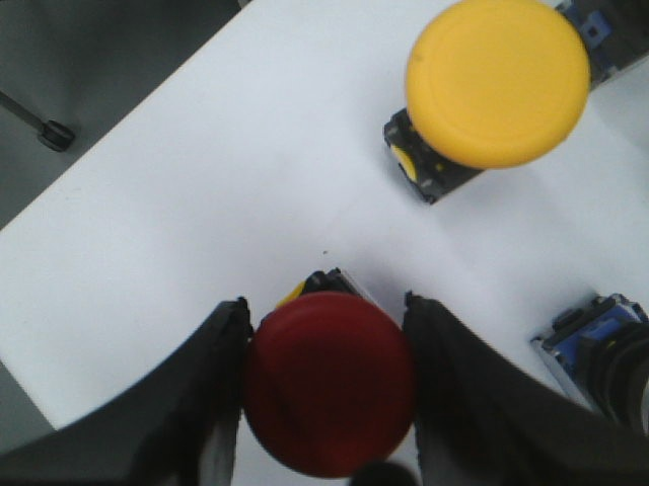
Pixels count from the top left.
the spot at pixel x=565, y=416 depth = 71 millimetres.
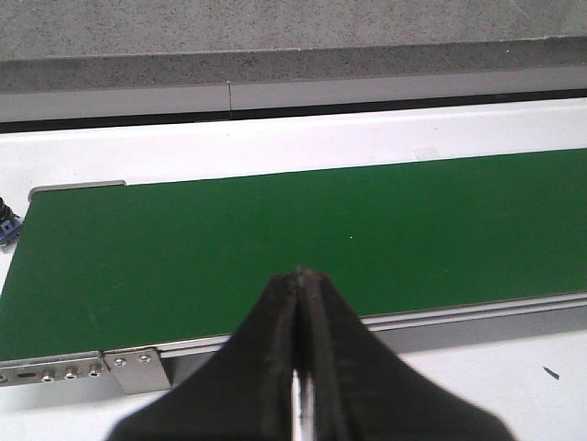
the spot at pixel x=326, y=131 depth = 549 millimetres.
